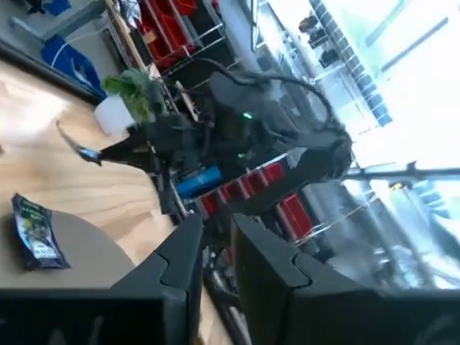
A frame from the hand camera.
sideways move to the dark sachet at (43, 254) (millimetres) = left 146
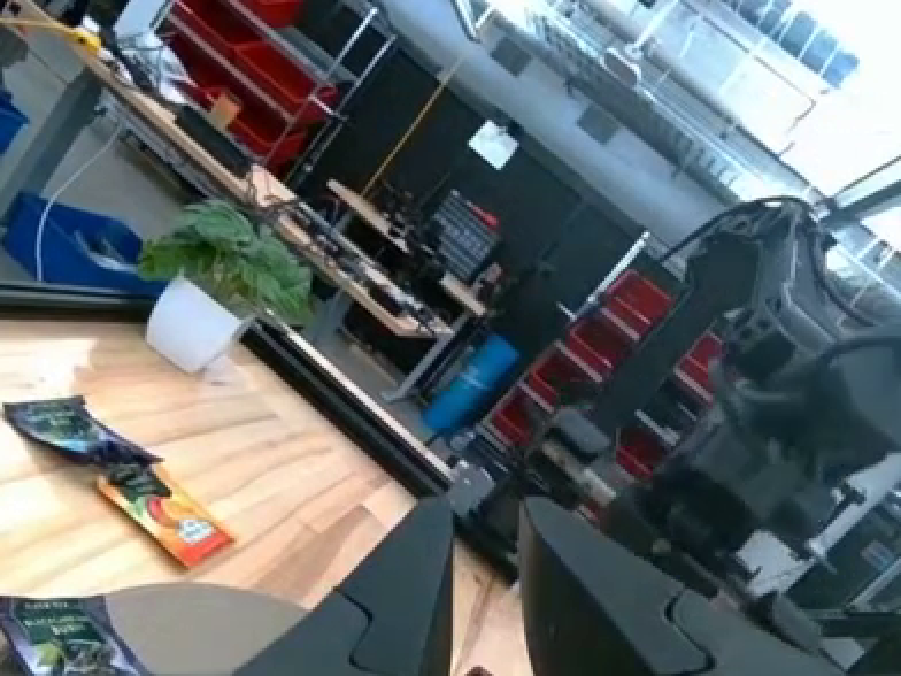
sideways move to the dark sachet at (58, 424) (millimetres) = left 224
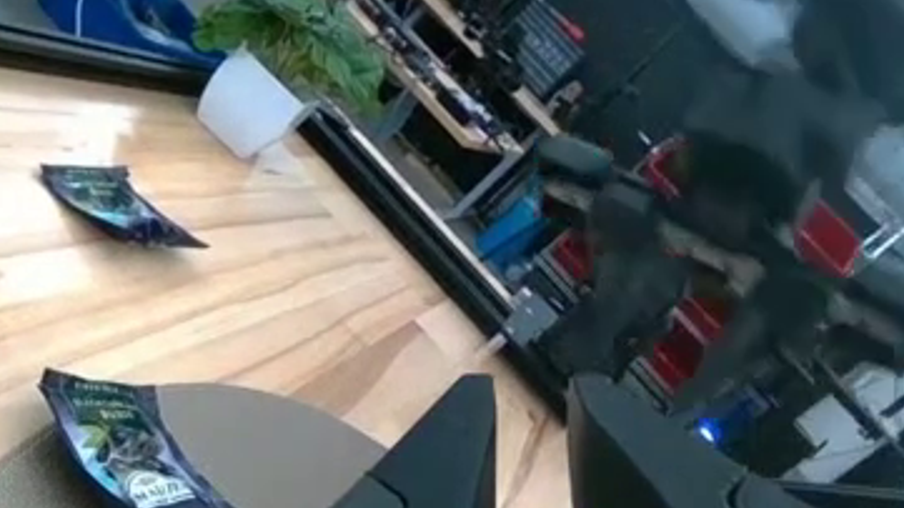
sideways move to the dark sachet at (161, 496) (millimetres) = left 120
